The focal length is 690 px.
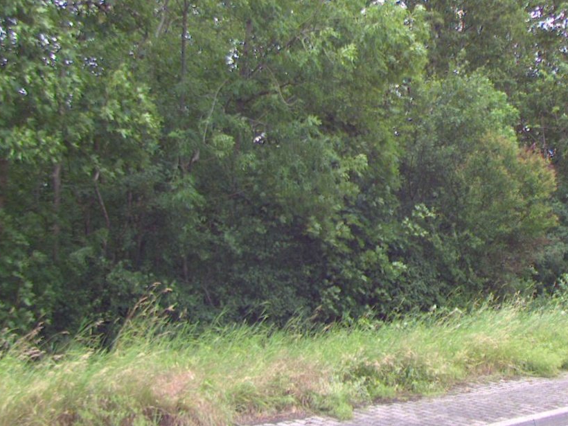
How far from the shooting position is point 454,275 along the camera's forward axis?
15423mm

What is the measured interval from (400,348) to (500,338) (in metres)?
1.81

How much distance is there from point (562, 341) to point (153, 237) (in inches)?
288

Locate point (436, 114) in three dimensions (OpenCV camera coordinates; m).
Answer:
(3.43, -2.12, 15.45)

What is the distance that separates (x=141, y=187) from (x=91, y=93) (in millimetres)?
2035

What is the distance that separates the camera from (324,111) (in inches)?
501

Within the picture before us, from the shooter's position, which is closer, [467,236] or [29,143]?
[29,143]

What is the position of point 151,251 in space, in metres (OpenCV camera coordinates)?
(-2.79, 0.79, 14.77)

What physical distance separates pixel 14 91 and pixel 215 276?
18.6 feet

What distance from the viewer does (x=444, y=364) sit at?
7.21 metres

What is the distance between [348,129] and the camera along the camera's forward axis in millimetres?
12558

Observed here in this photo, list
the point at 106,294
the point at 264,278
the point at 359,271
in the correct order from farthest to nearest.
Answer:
the point at 359,271
the point at 264,278
the point at 106,294

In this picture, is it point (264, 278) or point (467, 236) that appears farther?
point (467, 236)

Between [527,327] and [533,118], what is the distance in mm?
14610

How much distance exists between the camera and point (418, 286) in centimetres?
1484

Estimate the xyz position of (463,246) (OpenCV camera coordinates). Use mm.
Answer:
(4089, 747, 15395)

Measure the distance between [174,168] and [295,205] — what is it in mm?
2596

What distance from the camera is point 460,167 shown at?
48.7 feet

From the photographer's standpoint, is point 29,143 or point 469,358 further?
point 29,143

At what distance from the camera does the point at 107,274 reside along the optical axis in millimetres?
11727

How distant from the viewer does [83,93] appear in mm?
9847

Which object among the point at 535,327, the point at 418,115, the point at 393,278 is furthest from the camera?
the point at 418,115

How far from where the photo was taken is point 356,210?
13.9 m
